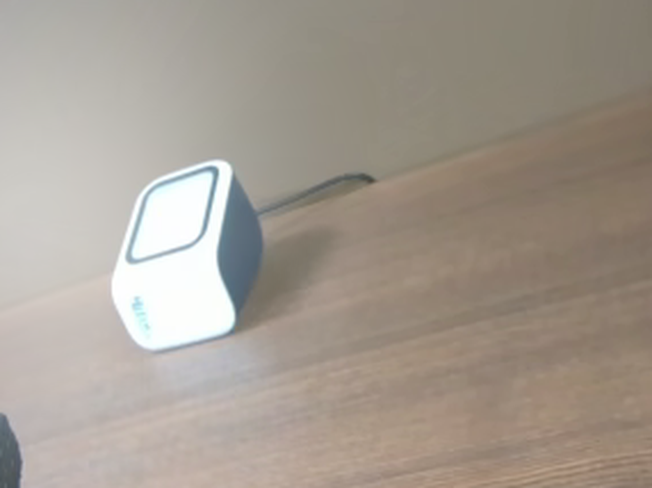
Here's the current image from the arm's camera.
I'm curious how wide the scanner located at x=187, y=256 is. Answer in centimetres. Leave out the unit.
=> 11.0
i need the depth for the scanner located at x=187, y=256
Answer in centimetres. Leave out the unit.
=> 51.0
